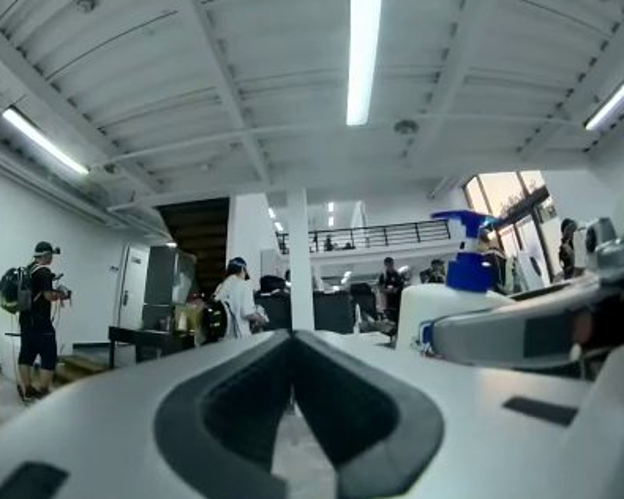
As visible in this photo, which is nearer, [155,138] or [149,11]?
[149,11]

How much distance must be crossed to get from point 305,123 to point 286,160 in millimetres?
842

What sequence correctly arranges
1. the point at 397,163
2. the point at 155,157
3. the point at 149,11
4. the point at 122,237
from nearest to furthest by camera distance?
the point at 149,11 → the point at 155,157 → the point at 397,163 → the point at 122,237

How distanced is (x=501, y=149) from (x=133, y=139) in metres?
4.911

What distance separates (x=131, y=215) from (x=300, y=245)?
295.8cm

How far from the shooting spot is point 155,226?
3853 mm

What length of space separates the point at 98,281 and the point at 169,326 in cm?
224.1

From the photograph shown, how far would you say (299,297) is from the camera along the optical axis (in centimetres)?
259.1

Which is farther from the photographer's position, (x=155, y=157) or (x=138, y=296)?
(x=138, y=296)

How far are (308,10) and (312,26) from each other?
0.401ft

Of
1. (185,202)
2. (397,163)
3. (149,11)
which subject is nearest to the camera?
(149,11)

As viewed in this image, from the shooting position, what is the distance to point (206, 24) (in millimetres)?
1023

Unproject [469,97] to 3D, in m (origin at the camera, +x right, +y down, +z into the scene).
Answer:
(1.666, -1.499, 1.907)

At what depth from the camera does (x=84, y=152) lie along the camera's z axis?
1.944 meters

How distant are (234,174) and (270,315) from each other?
182.3 centimetres

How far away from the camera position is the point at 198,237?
372.6 cm

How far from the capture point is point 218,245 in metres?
3.762

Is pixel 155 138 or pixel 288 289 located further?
pixel 288 289

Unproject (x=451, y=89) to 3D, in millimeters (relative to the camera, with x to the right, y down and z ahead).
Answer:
(1219, -1317, 1601)

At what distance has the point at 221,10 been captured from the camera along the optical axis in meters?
1.012

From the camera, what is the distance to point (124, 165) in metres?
2.229

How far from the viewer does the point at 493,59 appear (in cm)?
143.2

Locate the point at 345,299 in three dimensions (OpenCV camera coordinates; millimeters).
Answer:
(397, 600, 2862)
